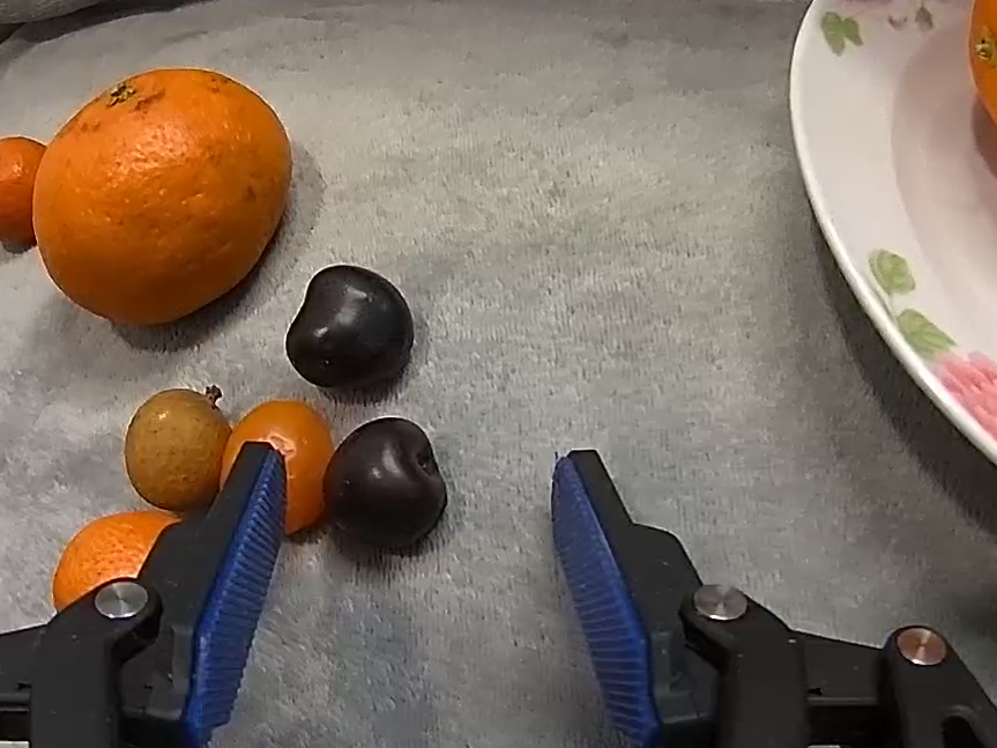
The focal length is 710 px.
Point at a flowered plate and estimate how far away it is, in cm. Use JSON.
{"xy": [904, 296], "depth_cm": 10.2}
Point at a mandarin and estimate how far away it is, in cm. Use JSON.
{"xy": [112, 556], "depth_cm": 12.0}
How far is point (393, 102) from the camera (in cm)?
21.1
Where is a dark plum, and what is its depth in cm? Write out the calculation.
Pixel: (386, 483)
Edge pixels: (385, 417), (385, 553)
Size in pixels = 553 - 417 = 136 px
Real size ≈ 2.6 cm
Depth = focal length * real size / size in pixels = 710 * 2.6 / 136 = 13.6 cm
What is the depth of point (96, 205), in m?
0.157
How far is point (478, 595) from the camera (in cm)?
12.5
